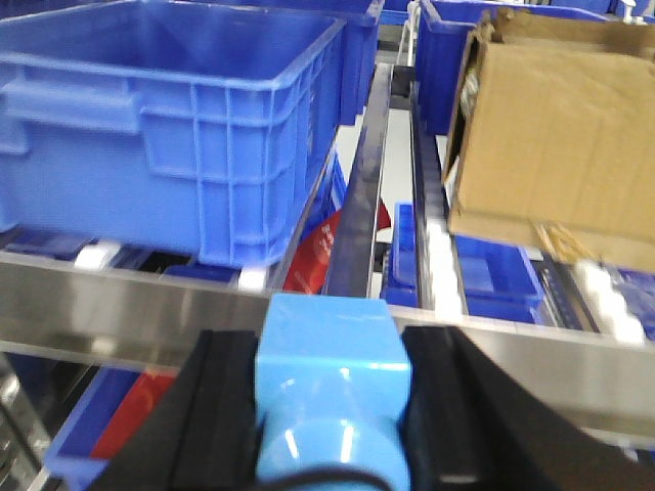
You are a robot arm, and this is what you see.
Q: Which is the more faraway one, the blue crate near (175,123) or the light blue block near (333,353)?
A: the blue crate
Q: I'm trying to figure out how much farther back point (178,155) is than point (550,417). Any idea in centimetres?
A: 31.6 centimeters
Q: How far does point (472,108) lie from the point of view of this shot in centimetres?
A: 45.6 centimeters
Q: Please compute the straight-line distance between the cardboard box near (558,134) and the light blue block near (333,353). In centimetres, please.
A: 41.0 centimeters
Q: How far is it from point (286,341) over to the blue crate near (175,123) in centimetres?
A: 31.7 centimeters
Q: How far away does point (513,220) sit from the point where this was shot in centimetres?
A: 49.0 centimeters
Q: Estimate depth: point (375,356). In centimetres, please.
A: 9.3 centimeters
